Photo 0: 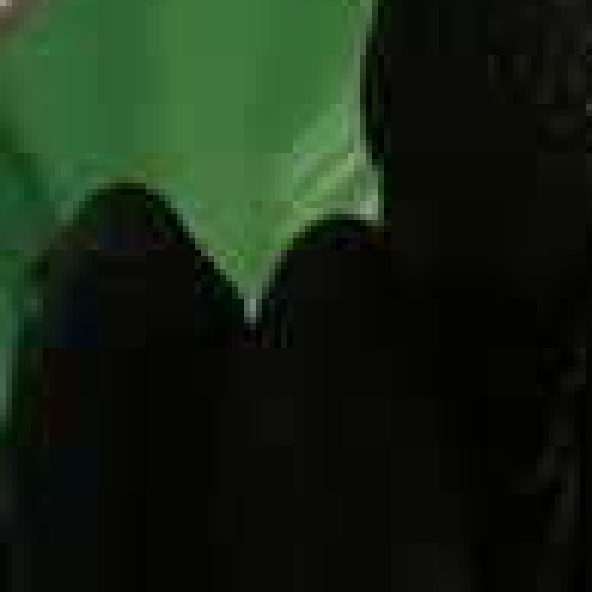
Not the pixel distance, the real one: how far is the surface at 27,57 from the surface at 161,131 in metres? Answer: Around 0.26 meters.
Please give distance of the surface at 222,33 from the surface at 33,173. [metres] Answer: Around 0.41 meters.
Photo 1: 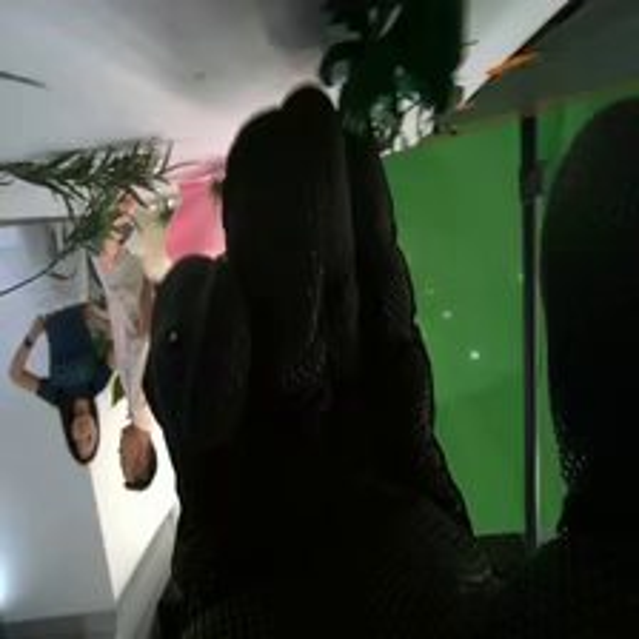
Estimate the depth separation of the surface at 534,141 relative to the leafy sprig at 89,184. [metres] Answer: Around 0.36 meters.
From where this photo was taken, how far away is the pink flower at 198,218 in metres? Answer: Around 0.22 meters.
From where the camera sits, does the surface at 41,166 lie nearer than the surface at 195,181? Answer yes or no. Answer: Yes.
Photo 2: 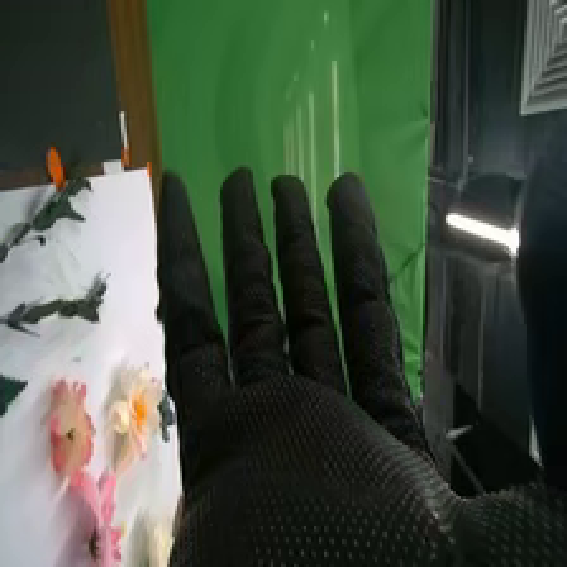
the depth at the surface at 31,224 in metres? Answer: Around 0.22 meters.
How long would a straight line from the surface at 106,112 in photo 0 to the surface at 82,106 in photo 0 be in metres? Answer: Around 0.05 meters.
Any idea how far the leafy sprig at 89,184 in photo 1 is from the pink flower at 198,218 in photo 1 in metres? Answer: Around 0.10 meters.
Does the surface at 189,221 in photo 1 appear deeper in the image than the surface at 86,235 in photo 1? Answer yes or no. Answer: Yes.
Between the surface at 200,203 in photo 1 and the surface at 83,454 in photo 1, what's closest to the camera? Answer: The surface at 200,203 in photo 1.
